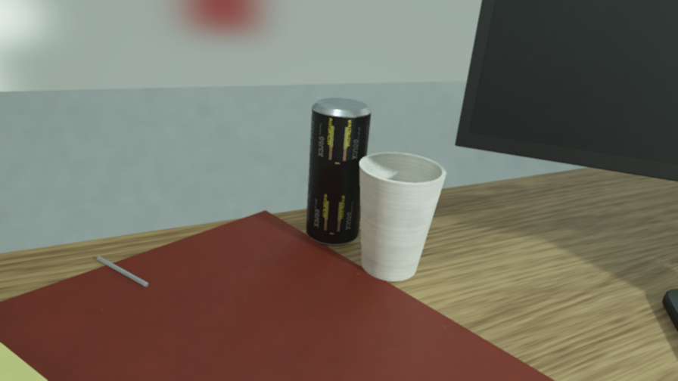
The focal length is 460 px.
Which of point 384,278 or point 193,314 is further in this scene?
point 384,278

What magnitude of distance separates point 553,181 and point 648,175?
1.183 feet

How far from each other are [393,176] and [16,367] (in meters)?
0.300

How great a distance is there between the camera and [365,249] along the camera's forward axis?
39.7 centimetres

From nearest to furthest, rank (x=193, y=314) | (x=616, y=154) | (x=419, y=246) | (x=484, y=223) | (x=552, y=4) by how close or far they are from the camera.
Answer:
(x=552, y=4), (x=616, y=154), (x=193, y=314), (x=419, y=246), (x=484, y=223)

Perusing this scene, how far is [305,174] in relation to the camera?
2.706 meters

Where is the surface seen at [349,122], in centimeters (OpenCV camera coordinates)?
(0.9, -5.8, 38.7)

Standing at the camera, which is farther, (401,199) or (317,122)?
(317,122)

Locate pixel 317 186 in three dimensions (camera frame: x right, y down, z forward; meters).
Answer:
(-0.020, -0.004, 0.418)

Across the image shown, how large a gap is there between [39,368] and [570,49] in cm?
38.4

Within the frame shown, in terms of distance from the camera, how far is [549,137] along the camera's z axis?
30.6cm

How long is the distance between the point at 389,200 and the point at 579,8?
178mm

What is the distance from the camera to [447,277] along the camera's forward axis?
410 millimetres

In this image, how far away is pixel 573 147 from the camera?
304 millimetres

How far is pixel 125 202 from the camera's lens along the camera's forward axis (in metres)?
2.221

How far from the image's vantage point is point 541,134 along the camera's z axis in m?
0.307

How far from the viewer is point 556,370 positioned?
316 mm
